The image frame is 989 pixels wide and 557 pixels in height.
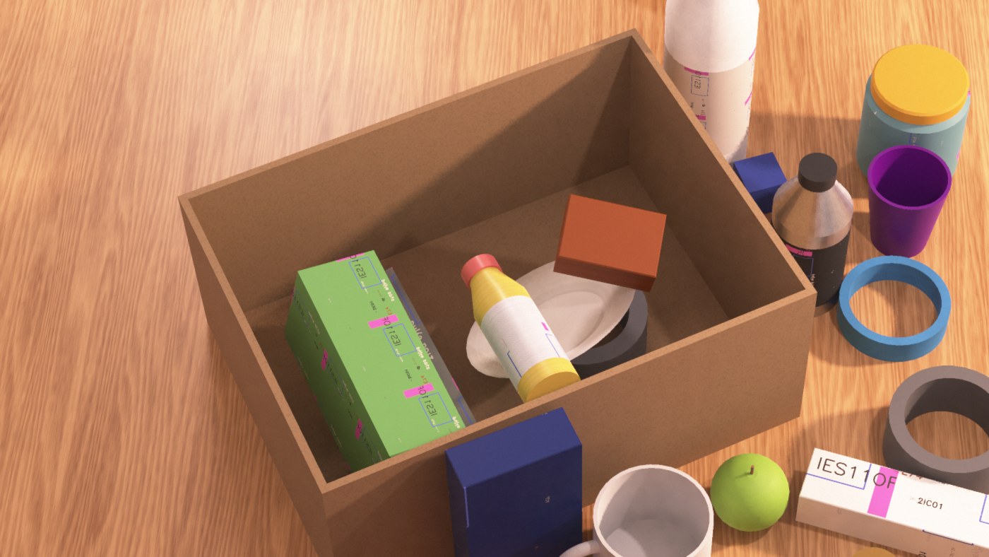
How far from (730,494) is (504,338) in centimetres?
21.2

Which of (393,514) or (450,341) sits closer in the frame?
(393,514)

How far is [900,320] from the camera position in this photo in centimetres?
185.3

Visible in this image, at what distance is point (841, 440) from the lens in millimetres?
1785

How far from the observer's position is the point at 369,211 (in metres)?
1.85

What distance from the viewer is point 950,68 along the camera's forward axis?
1.87 m

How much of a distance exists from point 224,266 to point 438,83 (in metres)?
0.32

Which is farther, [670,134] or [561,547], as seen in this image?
[670,134]

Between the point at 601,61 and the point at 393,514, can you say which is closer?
the point at 393,514

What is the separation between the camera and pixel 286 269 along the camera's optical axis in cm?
185.8

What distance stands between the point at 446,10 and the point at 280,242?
361 mm

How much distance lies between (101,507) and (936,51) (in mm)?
791

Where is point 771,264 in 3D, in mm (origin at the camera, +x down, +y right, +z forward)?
(-11, 213, 1715)

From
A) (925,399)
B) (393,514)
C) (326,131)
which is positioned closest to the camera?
(393,514)

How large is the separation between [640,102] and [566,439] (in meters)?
0.39

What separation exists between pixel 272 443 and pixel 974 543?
546 mm

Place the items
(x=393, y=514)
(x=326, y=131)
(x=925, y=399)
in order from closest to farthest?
(x=393, y=514), (x=925, y=399), (x=326, y=131)

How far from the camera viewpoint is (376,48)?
205.5cm

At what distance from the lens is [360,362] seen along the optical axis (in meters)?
1.65

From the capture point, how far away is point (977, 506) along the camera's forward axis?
5.580 ft

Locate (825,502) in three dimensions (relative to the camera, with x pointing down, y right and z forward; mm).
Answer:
(171, 254, 1707)

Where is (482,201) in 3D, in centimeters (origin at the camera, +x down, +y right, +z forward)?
(-6.6, -1.0, 190.6)

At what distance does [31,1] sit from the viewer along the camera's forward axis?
6.907ft
